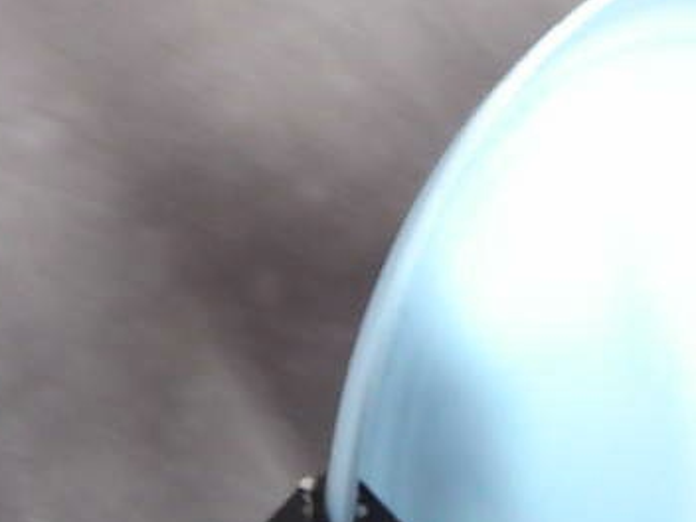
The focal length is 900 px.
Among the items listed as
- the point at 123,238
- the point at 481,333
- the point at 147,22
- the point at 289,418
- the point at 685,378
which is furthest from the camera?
the point at 147,22

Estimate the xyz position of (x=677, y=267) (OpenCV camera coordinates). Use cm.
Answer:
(6.5, 0.2, 17.8)

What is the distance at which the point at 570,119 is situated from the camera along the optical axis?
0.163 meters

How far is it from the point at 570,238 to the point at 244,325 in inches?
5.86

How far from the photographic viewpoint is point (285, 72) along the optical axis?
32.6cm

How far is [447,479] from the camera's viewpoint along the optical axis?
152 mm

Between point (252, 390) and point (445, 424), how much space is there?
0.462ft

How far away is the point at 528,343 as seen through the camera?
0.161 metres

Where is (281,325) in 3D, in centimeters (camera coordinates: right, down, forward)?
(-2.2, 2.1, 29.1)

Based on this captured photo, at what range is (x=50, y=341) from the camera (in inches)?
11.49

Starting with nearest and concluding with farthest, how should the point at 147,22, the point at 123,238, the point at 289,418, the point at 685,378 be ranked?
the point at 685,378
the point at 289,418
the point at 123,238
the point at 147,22

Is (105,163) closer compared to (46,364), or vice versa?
(46,364)

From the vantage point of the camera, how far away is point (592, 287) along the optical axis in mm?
169

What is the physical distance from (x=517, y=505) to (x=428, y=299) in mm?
43

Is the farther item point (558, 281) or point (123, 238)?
point (123, 238)

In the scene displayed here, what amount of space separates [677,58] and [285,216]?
0.158 metres

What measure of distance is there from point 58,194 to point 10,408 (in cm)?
7.5

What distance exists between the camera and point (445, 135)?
12.45 inches

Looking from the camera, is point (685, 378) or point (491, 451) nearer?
point (491, 451)

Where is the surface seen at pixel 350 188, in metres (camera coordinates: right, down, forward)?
(0.001, -0.025, 0.309)

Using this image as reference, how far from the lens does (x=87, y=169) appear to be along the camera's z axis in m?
0.313

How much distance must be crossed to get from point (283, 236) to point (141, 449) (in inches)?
3.31

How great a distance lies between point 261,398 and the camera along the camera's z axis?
0.927 feet
